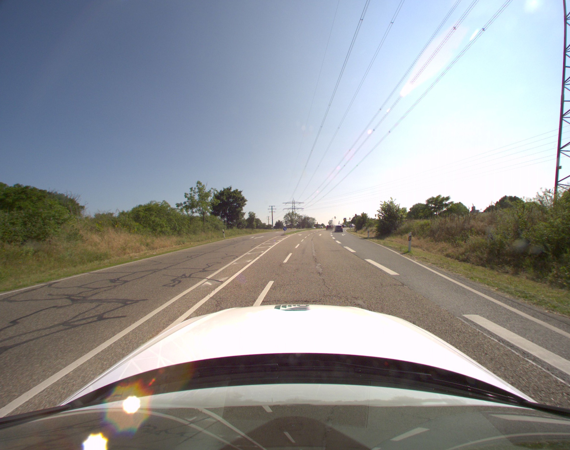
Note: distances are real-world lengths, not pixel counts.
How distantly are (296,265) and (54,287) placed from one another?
6.87 metres

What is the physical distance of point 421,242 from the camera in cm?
1522

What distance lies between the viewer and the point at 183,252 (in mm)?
12825

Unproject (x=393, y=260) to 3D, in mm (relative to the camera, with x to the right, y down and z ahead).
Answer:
(4372, 1539, 8938)

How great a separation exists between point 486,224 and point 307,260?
10.1 meters

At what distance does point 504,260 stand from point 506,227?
2.76m

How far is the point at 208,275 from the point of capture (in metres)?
6.69

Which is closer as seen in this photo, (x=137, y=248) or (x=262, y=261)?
(x=262, y=261)

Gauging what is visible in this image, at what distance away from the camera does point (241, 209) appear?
130ft

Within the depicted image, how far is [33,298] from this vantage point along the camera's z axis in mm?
4720

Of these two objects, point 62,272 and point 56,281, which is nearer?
point 56,281

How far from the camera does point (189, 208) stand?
89.4 feet

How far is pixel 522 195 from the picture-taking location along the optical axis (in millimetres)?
9307

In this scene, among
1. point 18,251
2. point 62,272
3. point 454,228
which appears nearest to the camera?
point 62,272

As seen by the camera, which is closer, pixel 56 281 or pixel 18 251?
pixel 56 281

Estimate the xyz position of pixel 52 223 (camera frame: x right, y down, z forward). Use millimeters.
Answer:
(-11343, -9, 10205)

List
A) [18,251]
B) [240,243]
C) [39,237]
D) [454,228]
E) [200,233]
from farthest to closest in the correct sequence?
[200,233] → [240,243] → [454,228] → [39,237] → [18,251]

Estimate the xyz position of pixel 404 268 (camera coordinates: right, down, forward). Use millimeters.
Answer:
(3881, 1497, 7164)

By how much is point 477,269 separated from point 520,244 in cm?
194

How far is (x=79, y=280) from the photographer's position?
6.39m

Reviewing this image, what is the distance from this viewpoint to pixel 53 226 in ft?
33.1

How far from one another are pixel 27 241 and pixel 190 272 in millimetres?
8727

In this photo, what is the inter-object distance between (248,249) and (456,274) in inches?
426
